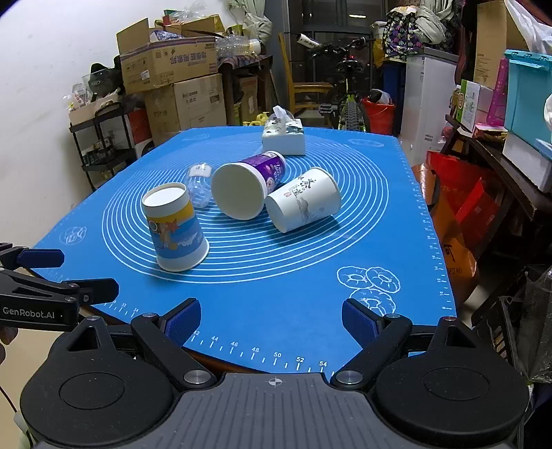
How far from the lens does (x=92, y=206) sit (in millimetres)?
432

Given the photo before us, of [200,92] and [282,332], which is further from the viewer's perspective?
[200,92]

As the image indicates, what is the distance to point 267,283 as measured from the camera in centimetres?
26.3

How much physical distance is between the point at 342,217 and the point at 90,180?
1506mm

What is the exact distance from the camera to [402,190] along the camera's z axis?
395 mm

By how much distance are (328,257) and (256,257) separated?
0.267 feet

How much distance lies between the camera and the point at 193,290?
0.26 m

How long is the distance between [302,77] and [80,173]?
247.5 centimetres

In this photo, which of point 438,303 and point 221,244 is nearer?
point 438,303

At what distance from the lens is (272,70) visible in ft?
6.42

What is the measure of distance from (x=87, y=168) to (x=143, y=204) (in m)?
1.30

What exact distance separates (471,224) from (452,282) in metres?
0.24

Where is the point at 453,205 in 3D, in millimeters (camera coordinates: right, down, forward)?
(744, -158, 881)

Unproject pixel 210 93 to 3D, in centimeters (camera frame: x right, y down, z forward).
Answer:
(-34.6, -80.7, 120.0)

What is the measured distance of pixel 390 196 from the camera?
38.3cm

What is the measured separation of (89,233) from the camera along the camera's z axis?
1.169 ft

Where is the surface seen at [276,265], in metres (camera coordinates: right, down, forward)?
(0.002, 0.024, 0.283)

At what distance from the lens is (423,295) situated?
233 mm

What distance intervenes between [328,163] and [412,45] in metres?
1.89

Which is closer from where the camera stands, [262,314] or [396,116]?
[262,314]

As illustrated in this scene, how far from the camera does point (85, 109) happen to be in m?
0.87

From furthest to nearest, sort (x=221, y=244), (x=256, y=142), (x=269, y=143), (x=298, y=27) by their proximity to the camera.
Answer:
(x=298, y=27), (x=256, y=142), (x=269, y=143), (x=221, y=244)

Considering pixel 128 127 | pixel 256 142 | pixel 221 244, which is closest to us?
pixel 221 244
